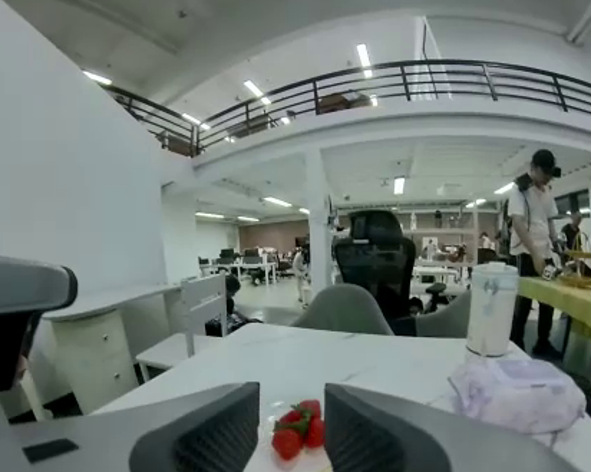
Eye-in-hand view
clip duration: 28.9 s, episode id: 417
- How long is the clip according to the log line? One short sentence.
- The clip is 28.9 s long.
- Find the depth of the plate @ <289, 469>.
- 0.15 m
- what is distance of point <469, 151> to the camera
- 2.85 m
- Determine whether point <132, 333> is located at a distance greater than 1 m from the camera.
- yep
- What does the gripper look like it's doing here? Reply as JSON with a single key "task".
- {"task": "picking up or placing fruit on a table"}
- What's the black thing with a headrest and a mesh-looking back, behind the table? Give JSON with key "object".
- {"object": "office chair"}
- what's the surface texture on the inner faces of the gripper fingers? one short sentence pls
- They have a fine ridged or grid-like texture.
